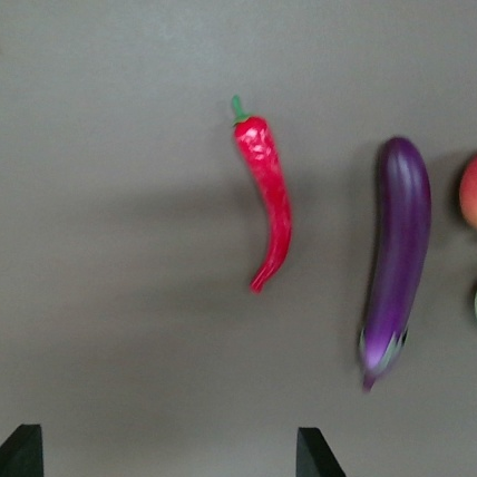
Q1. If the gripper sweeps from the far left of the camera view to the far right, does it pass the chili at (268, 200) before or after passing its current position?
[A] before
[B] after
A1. B

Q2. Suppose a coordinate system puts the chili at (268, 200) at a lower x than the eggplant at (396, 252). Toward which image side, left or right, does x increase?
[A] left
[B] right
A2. B

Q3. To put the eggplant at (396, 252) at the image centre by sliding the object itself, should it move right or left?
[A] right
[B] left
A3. B

